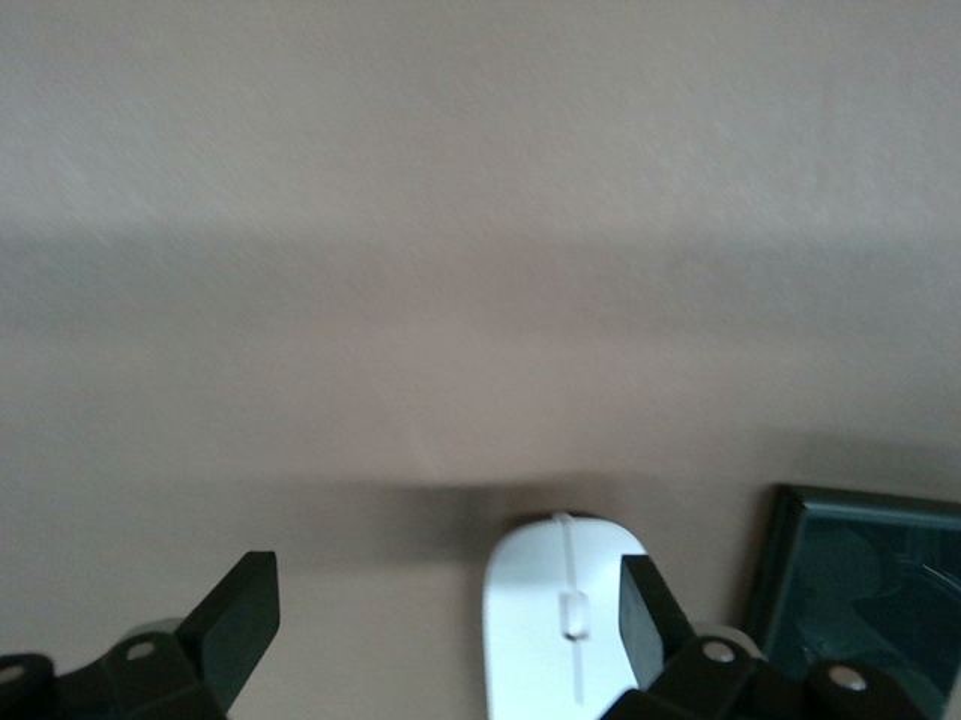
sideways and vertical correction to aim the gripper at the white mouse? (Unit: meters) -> 0.033 m right, then 0.032 m down
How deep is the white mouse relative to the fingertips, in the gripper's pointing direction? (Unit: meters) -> 0.017 m
